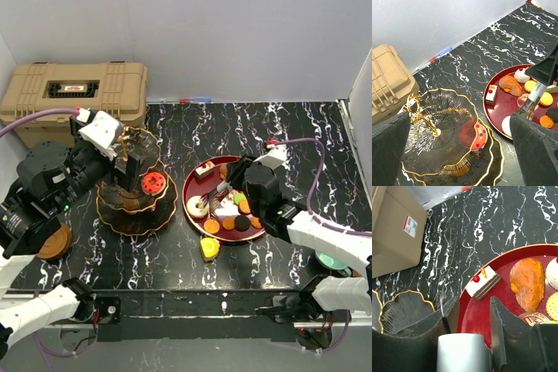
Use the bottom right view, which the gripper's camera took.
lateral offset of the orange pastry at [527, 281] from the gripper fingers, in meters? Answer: Right by 0.084m.
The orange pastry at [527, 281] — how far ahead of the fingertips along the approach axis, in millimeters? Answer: Roughly 97mm.
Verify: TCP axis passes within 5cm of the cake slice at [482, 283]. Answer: Nope.
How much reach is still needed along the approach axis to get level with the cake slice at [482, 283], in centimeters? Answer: Roughly 11.4cm.
